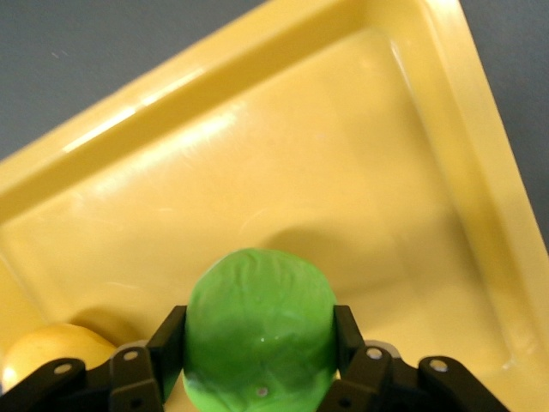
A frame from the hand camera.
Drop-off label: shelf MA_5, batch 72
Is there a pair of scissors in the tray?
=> No, there isn't.
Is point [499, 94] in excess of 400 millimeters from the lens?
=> Nope
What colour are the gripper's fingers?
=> The gripper's fingers are black.
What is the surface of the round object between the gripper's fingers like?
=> It looks mostly smooth, with slight dents and a few small marks.
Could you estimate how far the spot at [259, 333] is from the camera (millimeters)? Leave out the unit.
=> 123
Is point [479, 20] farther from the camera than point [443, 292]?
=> Nope
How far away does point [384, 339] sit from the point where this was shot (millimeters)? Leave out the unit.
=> 206
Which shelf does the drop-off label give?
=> Shelf MA_5
